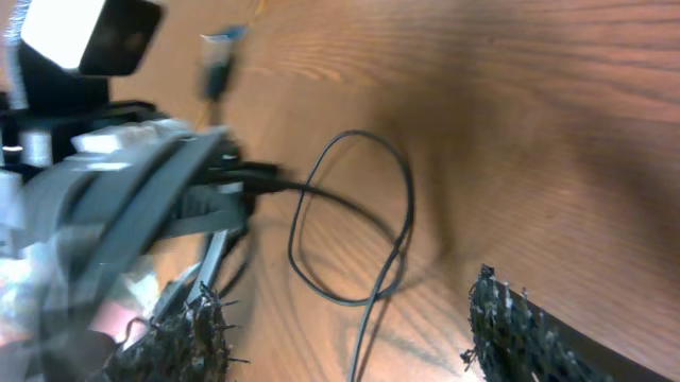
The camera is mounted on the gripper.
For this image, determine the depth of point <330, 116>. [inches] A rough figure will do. 17 in
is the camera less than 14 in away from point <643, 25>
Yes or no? yes
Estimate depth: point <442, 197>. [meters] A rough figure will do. 0.26 m
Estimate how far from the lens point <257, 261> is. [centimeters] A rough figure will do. 42 cm
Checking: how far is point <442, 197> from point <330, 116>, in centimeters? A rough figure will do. 20 cm
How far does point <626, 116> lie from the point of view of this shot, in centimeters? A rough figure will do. 19 cm
